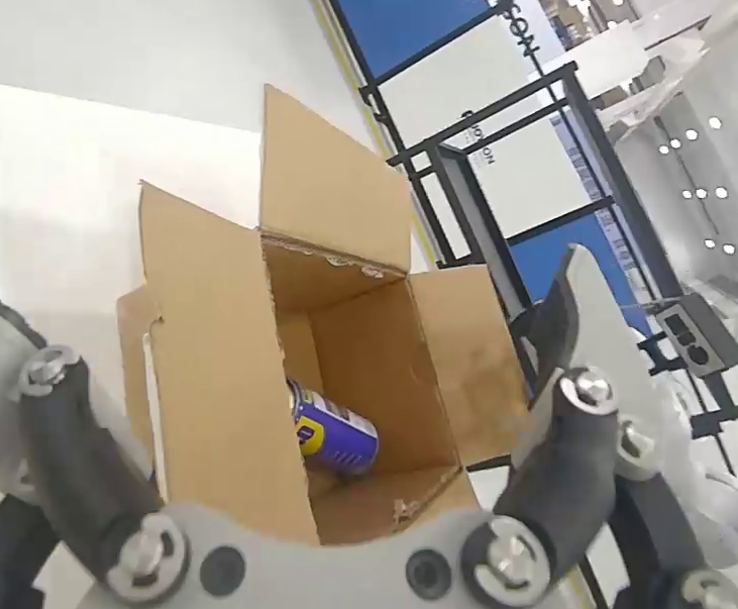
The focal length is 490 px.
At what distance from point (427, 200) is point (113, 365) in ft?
10.32

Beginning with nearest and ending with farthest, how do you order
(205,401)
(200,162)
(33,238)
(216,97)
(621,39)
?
1. (205,401)
2. (33,238)
3. (200,162)
4. (216,97)
5. (621,39)

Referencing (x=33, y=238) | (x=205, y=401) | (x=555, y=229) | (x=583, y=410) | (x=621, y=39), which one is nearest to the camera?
(x=583, y=410)

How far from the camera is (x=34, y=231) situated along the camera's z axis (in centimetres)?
34.7

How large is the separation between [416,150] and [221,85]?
1.11 m

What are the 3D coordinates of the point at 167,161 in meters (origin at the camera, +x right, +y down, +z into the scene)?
(-0.222, -0.156, 0.501)

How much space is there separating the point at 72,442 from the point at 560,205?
325.2cm

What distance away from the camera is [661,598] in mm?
75

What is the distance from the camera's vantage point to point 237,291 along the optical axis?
0.939 ft

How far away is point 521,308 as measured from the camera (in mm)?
1314

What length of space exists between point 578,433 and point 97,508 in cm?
7.2

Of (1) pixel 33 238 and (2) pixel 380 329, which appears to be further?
(2) pixel 380 329

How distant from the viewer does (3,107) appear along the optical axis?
0.34m

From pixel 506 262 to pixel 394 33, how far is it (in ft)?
8.09

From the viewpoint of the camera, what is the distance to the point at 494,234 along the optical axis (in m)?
1.35

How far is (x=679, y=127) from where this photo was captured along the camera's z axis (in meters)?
5.18

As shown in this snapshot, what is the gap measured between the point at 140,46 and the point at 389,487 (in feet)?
5.25

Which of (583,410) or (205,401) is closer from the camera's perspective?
(583,410)

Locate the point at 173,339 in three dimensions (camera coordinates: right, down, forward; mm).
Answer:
(-91, 17, 222)

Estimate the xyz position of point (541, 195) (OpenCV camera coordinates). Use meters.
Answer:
(1.083, -0.680, 3.043)

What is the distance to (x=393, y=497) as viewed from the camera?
0.48 m

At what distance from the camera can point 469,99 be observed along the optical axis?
3.01m

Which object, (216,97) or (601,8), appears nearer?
(216,97)
